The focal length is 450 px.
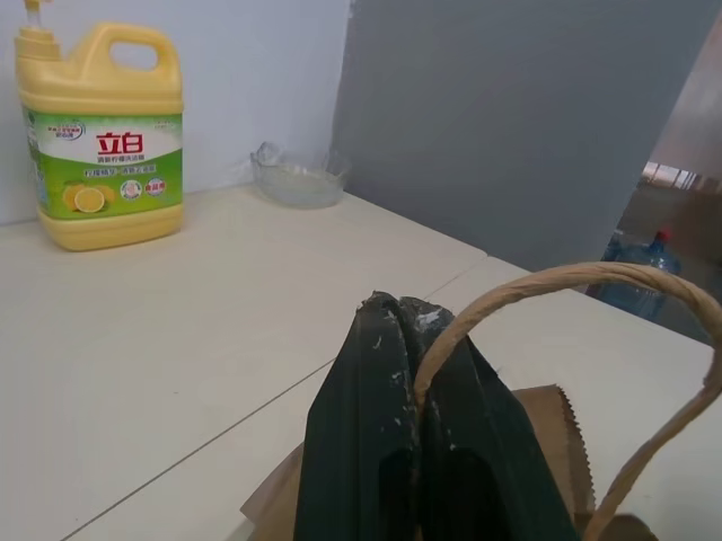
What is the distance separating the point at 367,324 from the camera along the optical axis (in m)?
0.080

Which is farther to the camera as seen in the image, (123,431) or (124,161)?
(124,161)

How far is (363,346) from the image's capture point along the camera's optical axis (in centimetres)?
7.3

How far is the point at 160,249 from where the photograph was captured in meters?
0.509

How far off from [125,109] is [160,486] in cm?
35.1

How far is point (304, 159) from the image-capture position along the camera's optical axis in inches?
33.26

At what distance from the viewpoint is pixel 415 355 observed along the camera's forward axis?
71 mm

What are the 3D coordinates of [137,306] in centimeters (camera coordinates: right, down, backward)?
(-20.5, 3.0, -40.7)

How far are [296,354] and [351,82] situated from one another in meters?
0.617

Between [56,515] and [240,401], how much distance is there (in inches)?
4.82

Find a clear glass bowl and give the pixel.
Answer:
(295,179)

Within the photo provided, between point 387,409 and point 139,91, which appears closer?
point 387,409

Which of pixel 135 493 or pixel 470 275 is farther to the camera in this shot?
pixel 470 275

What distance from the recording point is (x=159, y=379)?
1.085 feet

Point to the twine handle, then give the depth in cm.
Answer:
(564, 282), 6.7 cm

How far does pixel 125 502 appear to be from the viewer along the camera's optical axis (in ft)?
0.807

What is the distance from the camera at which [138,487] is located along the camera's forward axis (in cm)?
25.5

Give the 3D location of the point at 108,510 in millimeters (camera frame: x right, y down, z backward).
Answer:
(-138, 130, -241)

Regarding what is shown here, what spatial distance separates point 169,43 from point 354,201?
1.305ft

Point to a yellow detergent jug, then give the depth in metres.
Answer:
[99, 134], 0.423 metres
